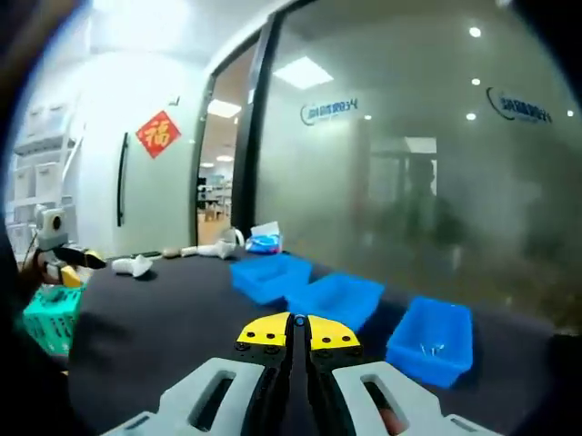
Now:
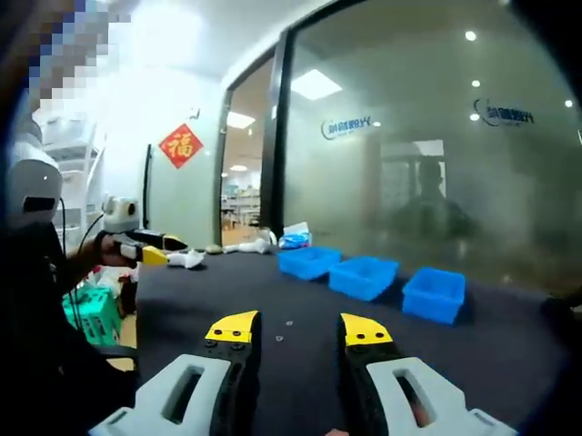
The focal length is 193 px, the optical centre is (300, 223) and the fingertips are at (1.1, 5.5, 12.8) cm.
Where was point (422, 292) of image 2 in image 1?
[416, 351]
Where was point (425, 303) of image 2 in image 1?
[419, 365]
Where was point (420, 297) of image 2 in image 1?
[414, 358]
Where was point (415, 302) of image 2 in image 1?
[403, 358]
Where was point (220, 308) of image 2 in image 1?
[153, 331]
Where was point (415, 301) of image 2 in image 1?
[403, 357]
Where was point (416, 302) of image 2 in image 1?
[408, 362]
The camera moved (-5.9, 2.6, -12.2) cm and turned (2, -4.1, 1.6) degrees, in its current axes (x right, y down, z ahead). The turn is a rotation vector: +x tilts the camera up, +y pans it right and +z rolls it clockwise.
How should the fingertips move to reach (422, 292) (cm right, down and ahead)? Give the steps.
Match in image 1: (416, 351)
Lens distortion: too large to triangulate
Depth by eye ≈ 27.1 cm
Right of the camera ≈ 21.3 cm
Down from the camera ≈ 12.0 cm
Offset = (right, down, depth) - fingertips = (21.3, 12.0, 27.1) - (1.1, 5.5, 12.8) = (20.2, 6.5, 14.3) cm
If I closed now, would that point be between the fingertips? no
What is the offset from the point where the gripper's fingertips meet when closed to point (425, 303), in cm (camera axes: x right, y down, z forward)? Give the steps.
Match in image 1: (419, 365)
Lens distortion: too large to triangulate
Depth by eye ≈ 26.6 cm
Right of the camera ≈ 22.0 cm
Down from the camera ≈ 14.1 cm
Offset = (right, down, depth) - fingertips = (22.0, 14.1, 26.6) - (1.1, 5.5, 12.8) = (20.9, 8.6, 13.8) cm
If I closed now, would that point be between the fingertips? no
